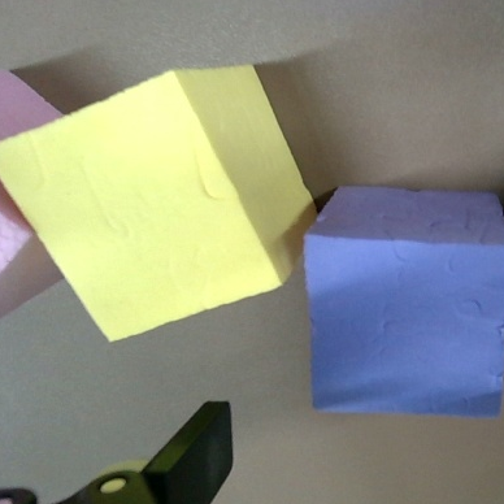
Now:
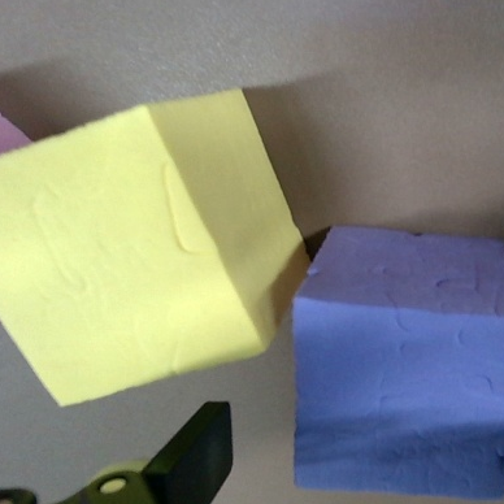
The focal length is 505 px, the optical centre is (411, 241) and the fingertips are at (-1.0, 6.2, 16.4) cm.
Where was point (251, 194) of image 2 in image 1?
[265, 154]
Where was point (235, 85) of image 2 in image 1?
[248, 62]
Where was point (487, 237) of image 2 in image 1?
[479, 190]
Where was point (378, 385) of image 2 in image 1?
[381, 312]
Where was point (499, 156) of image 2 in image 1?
[487, 116]
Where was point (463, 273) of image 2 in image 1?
[454, 217]
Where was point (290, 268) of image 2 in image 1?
[302, 220]
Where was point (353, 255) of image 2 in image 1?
[357, 206]
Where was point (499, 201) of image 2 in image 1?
[489, 158]
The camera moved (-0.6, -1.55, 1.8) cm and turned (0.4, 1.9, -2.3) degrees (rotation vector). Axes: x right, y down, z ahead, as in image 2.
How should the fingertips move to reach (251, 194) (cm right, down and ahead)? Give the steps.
In image 1: (265, 154)
Lens distortion: small
Without the rotation = (265, 154) rotated by (-0.4, -1.9, 2.3) degrees = (250, 151)
Disparity in y = 151 - 194 = -43 px
Pixels from centre = 151 - 241 = -90 px
Depth = (focal length * move down - pixels from centre * move ahead) / disparity = (505 * (-1.55) - (-90) * 1.8) / (-43) = (-782.75 - (-162)) / (-43) = -620.75 / (-43) = 14.4 cm
Right of the camera = (x - centre x) * depth / focal length = (251 - 411) * 14.4 / 505 = -4.6 cm
Down from the camera = (y - centre y) * depth / focal length = (194 - 241) * 14.4 / 505 = -1.3 cm
Offset = (right, down, depth) - fingertips = (-4.6, -1.3, 14.4) - (-1.0, 6.2, 16.4) = (-3.6, -7.5, -2.0) cm
If I closed now, would that point be between the fingertips? no
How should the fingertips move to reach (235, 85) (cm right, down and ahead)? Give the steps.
In image 1: (248, 62)
Lens distortion: small
Without the rotation = (248, 62) rotated by (-0.4, -1.9, 2.3) degrees = (237, 57)
Disparity in y = 57 - 85 = -28 px
Pixels from centre = 57 - 241 = -184 px
Depth = (focal length * move down - pixels from centre * move ahead) / disparity = (505 * (-1.55) - (-184) * 1.8) / (-28) = (-782.75 - (-331.2)) / (-28) = -451.55 / (-28) = 16.1 cm
Right of the camera = (x - centre x) * depth / focal length = (235 - 411) * 16.1 / 505 = -5.6 cm
Down from the camera = (y - centre y) * depth / focal length = (85 - 241) * 16.1 / 505 = -5.0 cm
Offset = (right, down, depth) - fingertips = (-5.6, -5.0, 16.1) - (-1.0, 6.2, 16.4) = (-4.6, -11.2, -0.3) cm
If I closed now, would that point be between the fingertips? no
